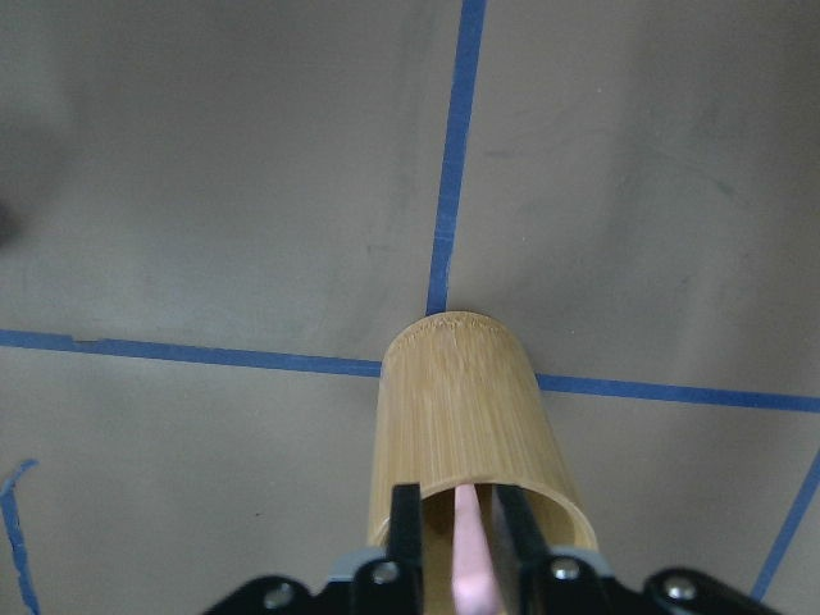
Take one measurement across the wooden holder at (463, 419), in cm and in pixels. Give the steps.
Physical span ≈ 7.4 cm
Edge pixels: (372, 489), (547, 423)
Apparent span = √((547 − 372)² + (489 − 423)²) = 187 px
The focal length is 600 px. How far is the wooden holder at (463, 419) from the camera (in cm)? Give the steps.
Distance from the camera = focal length × physical span / apparent span = 600 × 7.4 / 187 = 23.7 cm
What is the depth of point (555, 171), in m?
0.28
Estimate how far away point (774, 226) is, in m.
0.29
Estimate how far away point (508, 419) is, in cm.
22.3
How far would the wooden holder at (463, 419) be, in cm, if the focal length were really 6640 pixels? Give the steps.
Distance from the camera = focal length × physical span / apparent span = 6640 × 7.4 / 187 = 262.8 cm
